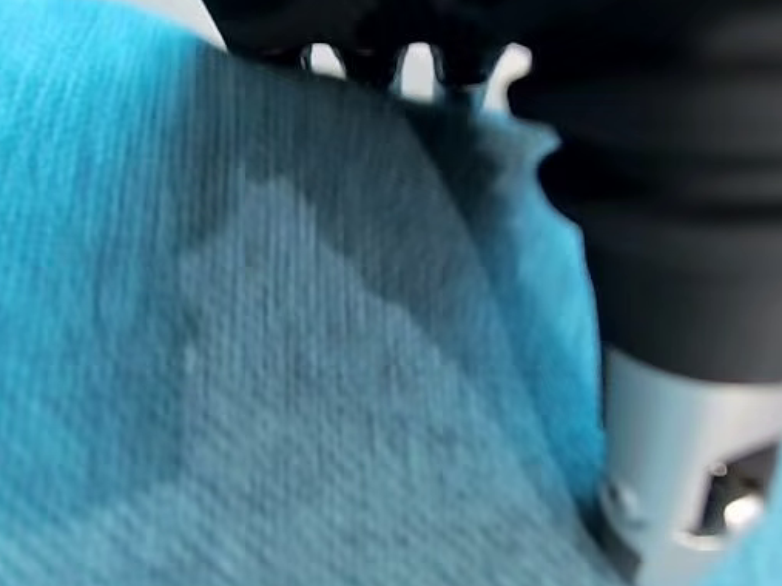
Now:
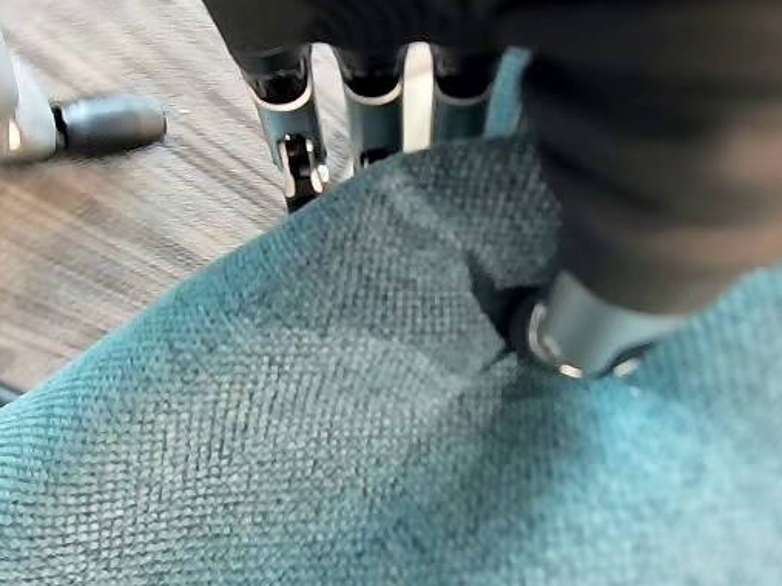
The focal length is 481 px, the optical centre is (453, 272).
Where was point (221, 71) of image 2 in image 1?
out of view
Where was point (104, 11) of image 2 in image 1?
out of view
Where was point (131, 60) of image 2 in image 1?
out of view
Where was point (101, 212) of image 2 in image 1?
out of view
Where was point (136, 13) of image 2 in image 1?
out of view
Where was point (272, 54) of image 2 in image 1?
on the gripper
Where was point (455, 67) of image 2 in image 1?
on the gripper
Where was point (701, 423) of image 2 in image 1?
out of view
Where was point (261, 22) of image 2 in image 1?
on the gripper
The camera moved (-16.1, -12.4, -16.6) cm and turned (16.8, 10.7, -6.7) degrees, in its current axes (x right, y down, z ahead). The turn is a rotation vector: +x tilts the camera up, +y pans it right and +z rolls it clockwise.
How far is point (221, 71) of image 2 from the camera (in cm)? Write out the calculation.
Same point in image 1: out of view, so can't triangulate
Depth by eye ≈ 61.5 cm
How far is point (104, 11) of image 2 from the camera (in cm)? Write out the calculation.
Same point in image 1: out of view, so can't triangulate
Depth by eye ≈ 55.3 cm
